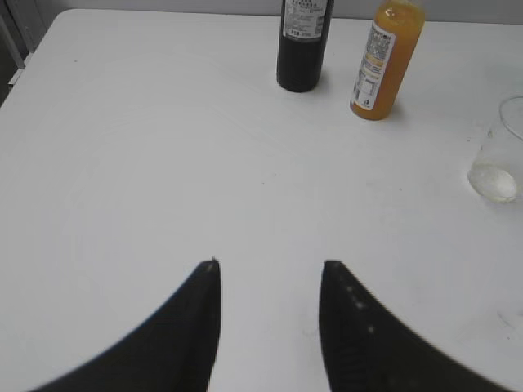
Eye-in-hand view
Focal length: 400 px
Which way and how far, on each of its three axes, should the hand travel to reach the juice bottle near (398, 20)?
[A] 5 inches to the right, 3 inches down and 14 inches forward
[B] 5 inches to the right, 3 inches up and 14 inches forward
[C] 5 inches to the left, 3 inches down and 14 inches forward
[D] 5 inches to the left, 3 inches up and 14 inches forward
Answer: [B]
